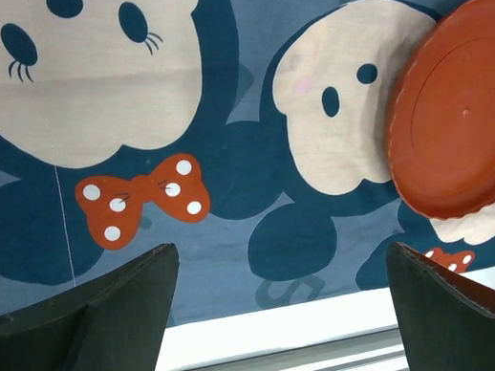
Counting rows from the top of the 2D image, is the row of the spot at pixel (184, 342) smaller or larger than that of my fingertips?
larger
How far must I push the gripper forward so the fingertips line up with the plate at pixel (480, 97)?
0.172 meters
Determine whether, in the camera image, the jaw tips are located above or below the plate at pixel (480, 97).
below
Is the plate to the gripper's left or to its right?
right
